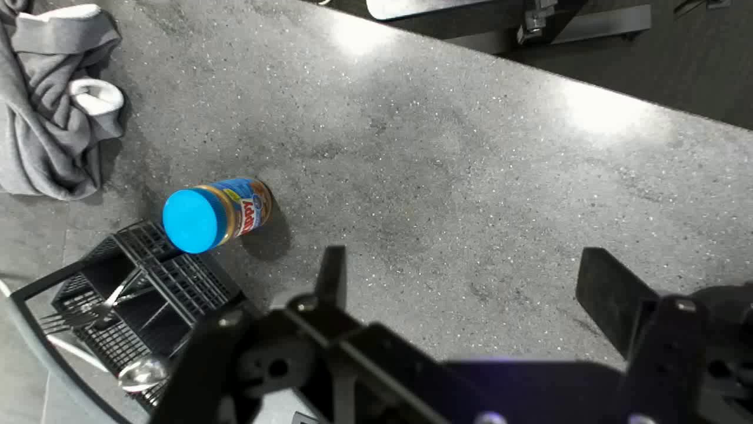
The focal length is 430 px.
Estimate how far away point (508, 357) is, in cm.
56.9
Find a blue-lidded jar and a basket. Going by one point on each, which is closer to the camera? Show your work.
Blue-lidded jar: pixel (190, 221), depth ≈ 47.4 cm
Basket: pixel (183, 280), depth ≈ 55.3 cm
Compare the depths: 47.4 < 55.3
Answer: blue-lidded jar
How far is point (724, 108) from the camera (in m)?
1.30
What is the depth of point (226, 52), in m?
0.57
